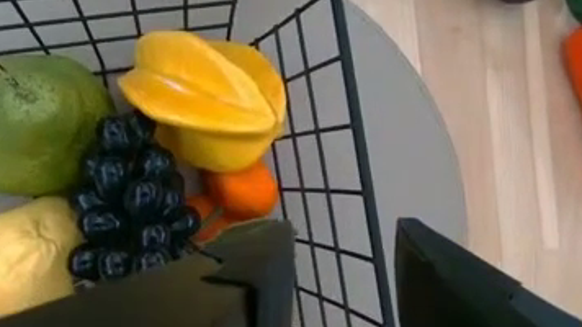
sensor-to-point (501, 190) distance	372 millimetres
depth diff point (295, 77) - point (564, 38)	-62 millimetres
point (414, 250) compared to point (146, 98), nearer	point (414, 250)
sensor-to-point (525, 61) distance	378 millimetres
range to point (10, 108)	236 millimetres
